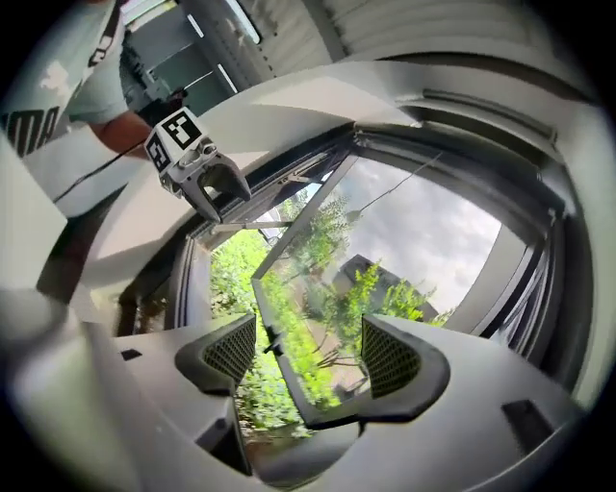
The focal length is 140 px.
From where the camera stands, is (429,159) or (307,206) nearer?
(429,159)

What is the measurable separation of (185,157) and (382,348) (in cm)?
32.6

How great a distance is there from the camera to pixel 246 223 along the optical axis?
0.534m

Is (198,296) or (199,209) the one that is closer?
(199,209)

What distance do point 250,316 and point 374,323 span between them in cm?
8.9

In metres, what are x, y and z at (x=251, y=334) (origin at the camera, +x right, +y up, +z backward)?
(-0.042, -0.071, -0.098)

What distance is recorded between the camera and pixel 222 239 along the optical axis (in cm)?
53.3

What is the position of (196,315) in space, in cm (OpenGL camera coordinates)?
(-26.3, -17.5, -28.4)

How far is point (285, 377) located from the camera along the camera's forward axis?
14.97 inches

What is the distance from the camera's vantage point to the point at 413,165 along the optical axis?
1.232 ft

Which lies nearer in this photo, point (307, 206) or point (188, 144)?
point (188, 144)

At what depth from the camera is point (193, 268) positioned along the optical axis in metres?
0.360

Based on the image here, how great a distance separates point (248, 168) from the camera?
0.438m

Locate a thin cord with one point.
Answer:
(399, 184)

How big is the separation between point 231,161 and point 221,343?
0.296 meters

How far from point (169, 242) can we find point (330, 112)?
76.5 cm

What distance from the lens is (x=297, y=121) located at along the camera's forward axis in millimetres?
406

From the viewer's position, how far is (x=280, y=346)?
0.457m
